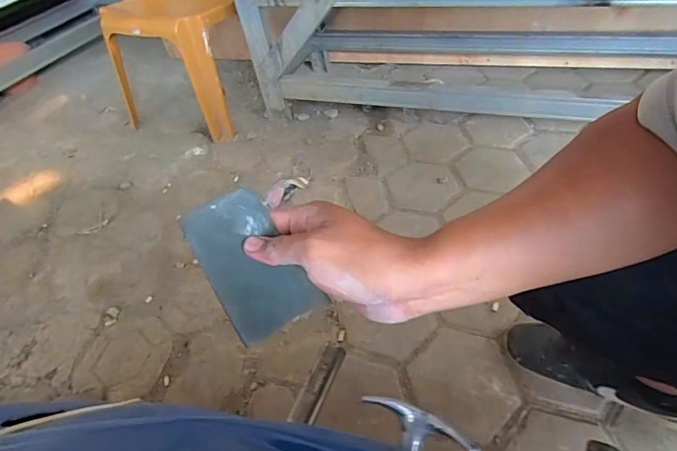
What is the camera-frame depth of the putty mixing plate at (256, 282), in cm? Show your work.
Opposite edges: (213, 198), (287, 324)
Actual size parallel to the image plane ≈ 12.5 cm
Size in the image = √((287 − 213)² + (324 − 198)²) = 146 px
Focal length ≈ 430 px
Distance from the camera = focal length × actual size / size in the image = 430 × 12.5 / 146 = 36.8 cm
